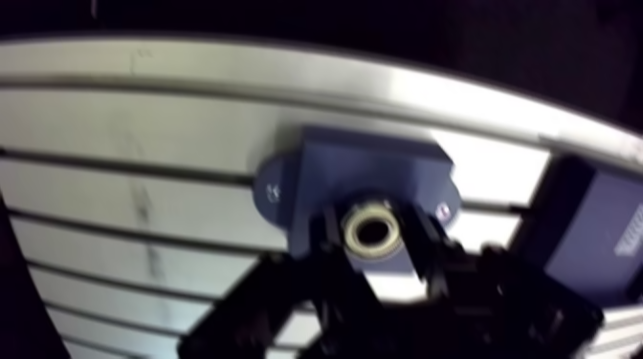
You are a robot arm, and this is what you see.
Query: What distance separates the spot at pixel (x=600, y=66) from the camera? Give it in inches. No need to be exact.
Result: Approximately 7 in
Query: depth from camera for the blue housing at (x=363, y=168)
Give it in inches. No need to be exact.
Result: Approximately 7 in
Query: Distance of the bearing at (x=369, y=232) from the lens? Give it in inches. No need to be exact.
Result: Approximately 7 in
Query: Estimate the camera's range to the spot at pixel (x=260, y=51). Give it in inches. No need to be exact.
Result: Approximately 7 in
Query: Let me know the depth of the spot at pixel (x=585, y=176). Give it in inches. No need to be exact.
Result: Approximately 7 in
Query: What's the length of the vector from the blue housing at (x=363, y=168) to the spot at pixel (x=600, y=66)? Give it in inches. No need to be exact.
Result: Approximately 7 in
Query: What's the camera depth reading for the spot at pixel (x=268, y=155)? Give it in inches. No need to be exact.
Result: Approximately 8 in
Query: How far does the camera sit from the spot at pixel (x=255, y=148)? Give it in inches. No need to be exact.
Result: Approximately 8 in
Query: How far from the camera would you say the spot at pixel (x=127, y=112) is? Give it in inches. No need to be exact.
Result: Approximately 7 in
